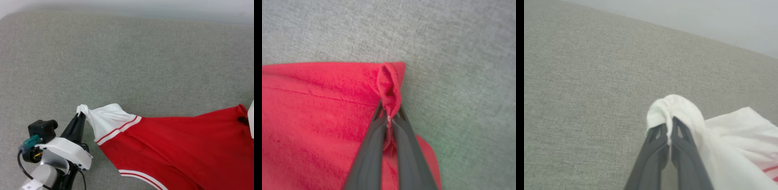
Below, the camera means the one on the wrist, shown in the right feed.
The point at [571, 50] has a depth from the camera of 24.8 cm.
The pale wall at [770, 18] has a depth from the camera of 49.6 cm.
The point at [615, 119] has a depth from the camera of 18.3 cm.
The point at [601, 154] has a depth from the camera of 15.7 cm.
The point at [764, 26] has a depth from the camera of 51.5 cm.
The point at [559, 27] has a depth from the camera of 28.5 cm.
